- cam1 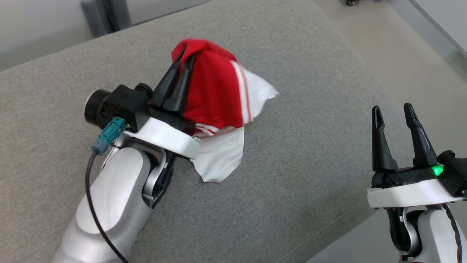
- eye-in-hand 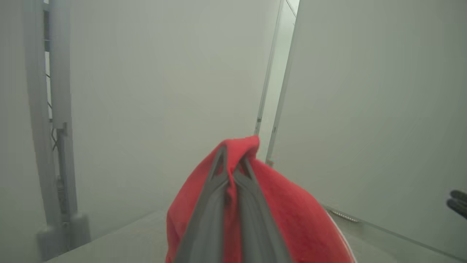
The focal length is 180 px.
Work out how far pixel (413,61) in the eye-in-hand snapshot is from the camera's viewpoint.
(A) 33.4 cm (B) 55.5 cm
B
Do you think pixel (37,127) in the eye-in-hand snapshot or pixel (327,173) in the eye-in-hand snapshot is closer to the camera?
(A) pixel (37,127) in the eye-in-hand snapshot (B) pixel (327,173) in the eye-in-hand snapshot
A
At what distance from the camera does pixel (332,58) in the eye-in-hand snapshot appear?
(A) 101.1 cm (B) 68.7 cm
B
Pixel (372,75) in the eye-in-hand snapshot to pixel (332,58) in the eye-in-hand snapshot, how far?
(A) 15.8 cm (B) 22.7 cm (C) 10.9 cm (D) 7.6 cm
A
